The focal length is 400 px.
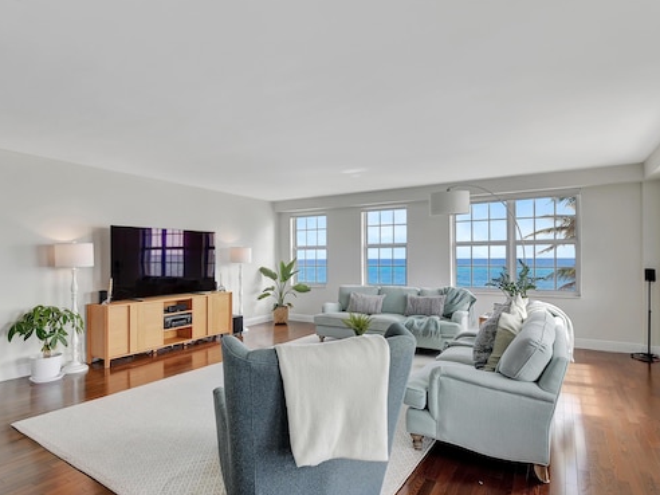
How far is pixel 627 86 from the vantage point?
8.70 ft

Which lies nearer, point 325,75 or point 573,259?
point 325,75

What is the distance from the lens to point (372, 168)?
5.12 meters

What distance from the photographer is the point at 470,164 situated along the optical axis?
16.2ft

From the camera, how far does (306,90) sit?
108 inches

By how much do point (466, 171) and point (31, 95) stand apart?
4.63 m

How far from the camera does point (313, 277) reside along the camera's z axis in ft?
26.4

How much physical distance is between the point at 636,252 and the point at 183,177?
614cm

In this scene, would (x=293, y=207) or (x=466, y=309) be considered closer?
(x=466, y=309)

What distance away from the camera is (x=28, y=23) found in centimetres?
195

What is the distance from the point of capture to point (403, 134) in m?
3.72

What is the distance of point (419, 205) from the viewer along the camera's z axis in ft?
22.0

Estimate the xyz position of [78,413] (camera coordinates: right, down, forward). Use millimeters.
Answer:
(-2022, 1338, 3298)

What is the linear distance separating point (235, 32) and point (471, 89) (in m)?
1.58

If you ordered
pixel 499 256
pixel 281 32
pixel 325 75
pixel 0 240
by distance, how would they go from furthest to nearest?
pixel 499 256 → pixel 0 240 → pixel 325 75 → pixel 281 32

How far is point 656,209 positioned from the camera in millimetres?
4937

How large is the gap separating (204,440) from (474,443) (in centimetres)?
178

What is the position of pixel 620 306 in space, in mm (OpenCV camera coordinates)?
(3803, 770, 5174)

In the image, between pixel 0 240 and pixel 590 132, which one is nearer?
pixel 590 132

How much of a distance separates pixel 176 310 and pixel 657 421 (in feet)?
17.7

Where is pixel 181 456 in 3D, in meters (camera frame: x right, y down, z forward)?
(-0.94, 1.32, 2.58)

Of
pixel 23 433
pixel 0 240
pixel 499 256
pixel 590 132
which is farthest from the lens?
pixel 499 256

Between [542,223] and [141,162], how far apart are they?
544 cm
